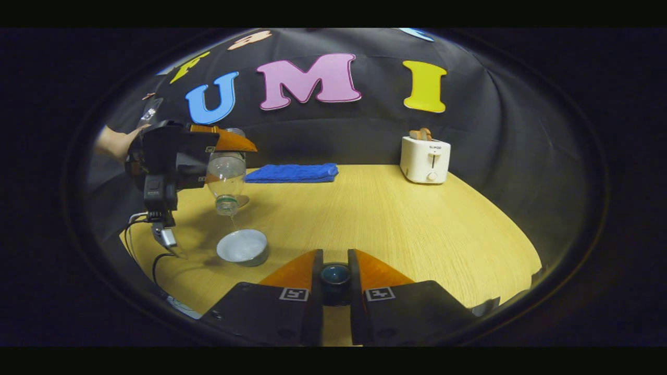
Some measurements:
depth at the lid seen at (x=335, y=275): 11 centimeters
depth to the spot at (x=289, y=100): 57 centimeters
distant one of the spot at (x=377, y=263), the spot at (x=345, y=202): the spot at (x=345, y=202)
